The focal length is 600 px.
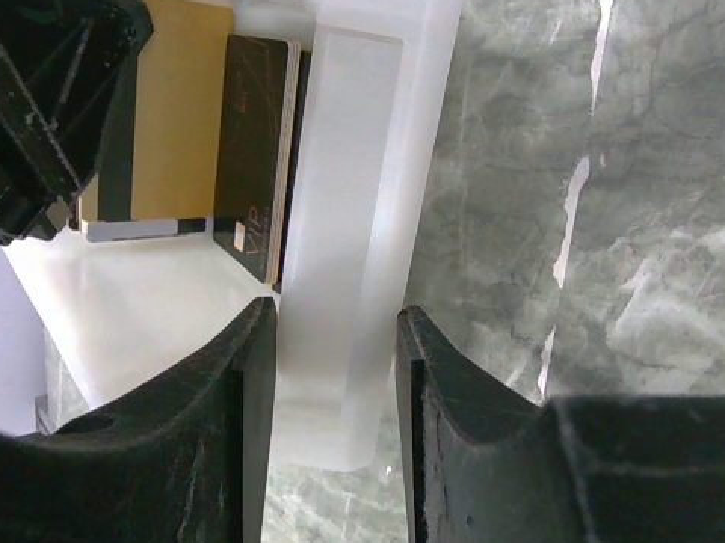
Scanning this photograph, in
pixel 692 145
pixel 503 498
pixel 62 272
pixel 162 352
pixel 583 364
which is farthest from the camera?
pixel 62 272

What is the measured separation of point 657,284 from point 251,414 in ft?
0.285

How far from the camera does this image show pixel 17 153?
14.2 cm

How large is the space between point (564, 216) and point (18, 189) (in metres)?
0.133

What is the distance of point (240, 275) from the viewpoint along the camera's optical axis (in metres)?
0.225

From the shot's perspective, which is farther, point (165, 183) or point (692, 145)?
point (165, 183)

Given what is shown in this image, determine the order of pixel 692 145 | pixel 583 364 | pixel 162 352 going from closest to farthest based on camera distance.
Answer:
pixel 692 145 < pixel 583 364 < pixel 162 352

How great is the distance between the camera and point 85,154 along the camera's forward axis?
0.567 ft

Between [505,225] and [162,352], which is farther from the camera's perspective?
[162,352]

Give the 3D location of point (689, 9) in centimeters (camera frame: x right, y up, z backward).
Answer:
(6.3, 5.1, -11.1)

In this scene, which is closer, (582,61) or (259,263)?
(582,61)

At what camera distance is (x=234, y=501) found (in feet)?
0.325

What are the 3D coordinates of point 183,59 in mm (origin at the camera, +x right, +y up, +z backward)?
(-64, 76, -210)

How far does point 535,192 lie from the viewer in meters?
0.143

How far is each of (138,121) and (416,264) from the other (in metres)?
0.114

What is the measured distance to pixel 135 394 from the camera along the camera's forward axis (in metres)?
0.091

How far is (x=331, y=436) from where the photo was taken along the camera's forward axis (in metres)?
0.151

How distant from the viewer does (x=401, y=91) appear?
121mm

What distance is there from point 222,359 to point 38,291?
13.2cm

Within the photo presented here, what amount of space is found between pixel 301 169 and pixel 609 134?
2.65 inches

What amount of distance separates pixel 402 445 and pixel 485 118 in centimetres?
8.9

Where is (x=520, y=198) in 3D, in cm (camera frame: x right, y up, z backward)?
(3.9, 1.8, -14.6)

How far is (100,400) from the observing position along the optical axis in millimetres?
160
